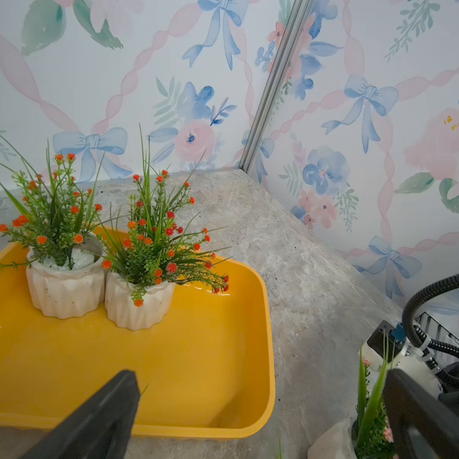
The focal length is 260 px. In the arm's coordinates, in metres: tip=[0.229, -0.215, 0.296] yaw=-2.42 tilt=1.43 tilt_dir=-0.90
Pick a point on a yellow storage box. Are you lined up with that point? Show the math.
Yellow storage box: pixel (178, 377)
Where the gripper would land if lowered vertically: below the picture
Gap right in the picture ≈ -0.015 m
Gap up in the picture ≈ 0.127 m
Picture right, in the arm's axes = (cos(yaw), sin(yaw)) = (cos(-2.42), sin(-2.42)) = (-0.751, -0.661)
Picture up, in the arm's axes = (-sin(yaw), cos(yaw)) = (0.661, -0.751)
Move = gap right × picture right + gap up × picture up = -0.015 × (-0.751, -0.661) + 0.127 × (0.661, -0.751) = (0.095, -0.085) m
Target = tip + move = (0.229, -0.215) + (0.095, -0.085) = (0.324, -0.300) m
Length of the move = √(0.095² + (-0.085)²) = 0.127 m
Lined up (within 0.02 m)? 0.127 ≥ 0.02, so no
